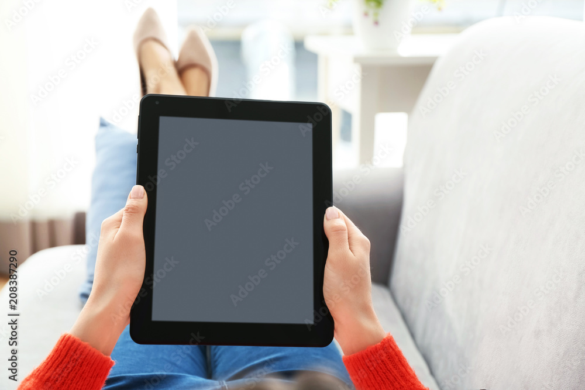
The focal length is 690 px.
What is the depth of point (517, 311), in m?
0.68
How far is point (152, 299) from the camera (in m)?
0.66
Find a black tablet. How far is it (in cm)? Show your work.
Location: (233, 221)
Edges: (231, 100), (235, 344)
Apparent size = √((235 - 231)² + (344 - 100)²) = 244 px
Actual size ≈ 23.8 cm
Depth = focal length · actual size / apparent size = 690 · 23.8 / 244 = 67.3 cm
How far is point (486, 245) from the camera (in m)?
0.76
